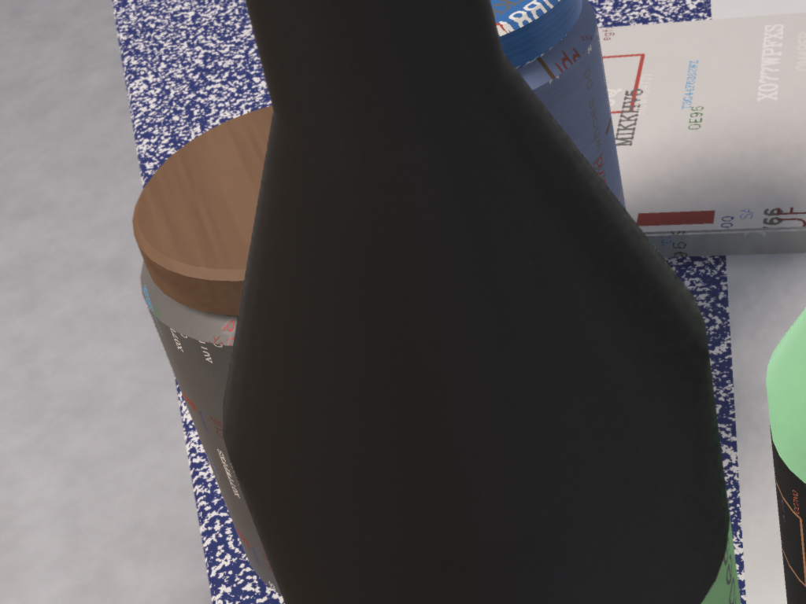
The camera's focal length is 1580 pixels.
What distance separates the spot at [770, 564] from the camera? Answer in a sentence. From the lens, the spot at [770, 564] is about 17.3 inches away.
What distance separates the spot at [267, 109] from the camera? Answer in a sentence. From the lens, the spot at [267, 109] is about 17.4 inches away.
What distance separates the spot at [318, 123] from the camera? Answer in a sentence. From the lens, the spot at [318, 123] is about 7.9 inches away.
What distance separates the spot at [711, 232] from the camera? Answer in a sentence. From the lens, the spot at [711, 232] is about 21.6 inches away.
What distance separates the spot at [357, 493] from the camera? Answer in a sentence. From the lens, the spot at [357, 493] is about 8.5 inches away.
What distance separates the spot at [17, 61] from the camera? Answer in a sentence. From the lens, the spot at [17, 61] is about 90.1 inches away.
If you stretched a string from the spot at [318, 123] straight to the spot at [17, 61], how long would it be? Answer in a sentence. The distance from the spot at [318, 123] to the spot at [17, 61] is 85.9 inches.
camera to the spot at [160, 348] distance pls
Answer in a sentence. The spot at [160, 348] lies at roughly 65.6 inches from the camera.
